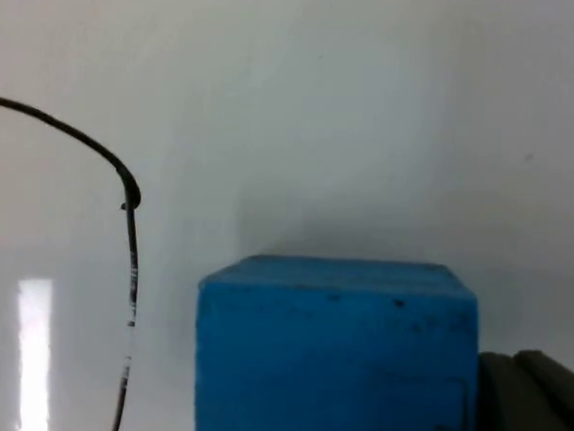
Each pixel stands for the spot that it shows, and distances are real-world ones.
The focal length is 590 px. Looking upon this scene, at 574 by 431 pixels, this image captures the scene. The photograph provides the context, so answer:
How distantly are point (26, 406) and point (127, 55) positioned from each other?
0.338 feet

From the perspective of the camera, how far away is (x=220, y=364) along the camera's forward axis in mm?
106

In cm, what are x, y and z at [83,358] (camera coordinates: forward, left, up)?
(16.5, 5.7, -4.0)

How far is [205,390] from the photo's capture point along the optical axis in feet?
0.35

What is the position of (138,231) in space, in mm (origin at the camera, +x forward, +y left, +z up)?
(162, 41, -5)

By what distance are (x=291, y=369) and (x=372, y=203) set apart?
0.06m

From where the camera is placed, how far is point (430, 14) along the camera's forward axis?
0.15 metres

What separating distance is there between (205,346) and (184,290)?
0.06m

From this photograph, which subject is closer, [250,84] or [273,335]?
[273,335]

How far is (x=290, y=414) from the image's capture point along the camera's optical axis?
10.3cm

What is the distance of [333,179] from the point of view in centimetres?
15.3

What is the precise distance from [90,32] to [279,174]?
0.07 metres

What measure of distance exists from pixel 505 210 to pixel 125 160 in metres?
0.10

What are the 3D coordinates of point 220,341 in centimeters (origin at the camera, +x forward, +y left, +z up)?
(10.6, 1.2, -2.3)

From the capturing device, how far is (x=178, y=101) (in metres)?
0.16

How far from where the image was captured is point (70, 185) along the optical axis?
16.5 centimetres

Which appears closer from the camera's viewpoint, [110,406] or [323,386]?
[323,386]

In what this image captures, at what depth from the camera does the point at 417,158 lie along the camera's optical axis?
14.9 centimetres

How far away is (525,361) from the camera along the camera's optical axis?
0.11 m

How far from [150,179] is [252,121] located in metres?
0.03

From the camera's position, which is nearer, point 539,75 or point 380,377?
point 380,377
